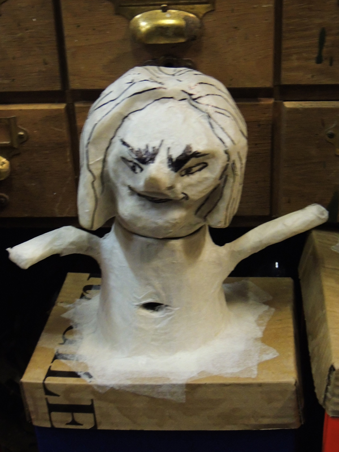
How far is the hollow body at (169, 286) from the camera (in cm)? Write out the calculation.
Edges: (100, 268), (233, 269)
True span ≈ 9.4 cm
Span in the image = √((233 - 100)² + (269 - 268)²) = 133 px
Focal length ≈ 720 px
Depth = focal length × true span / span in the image = 720 × 9.4 / 133 = 50.9 cm
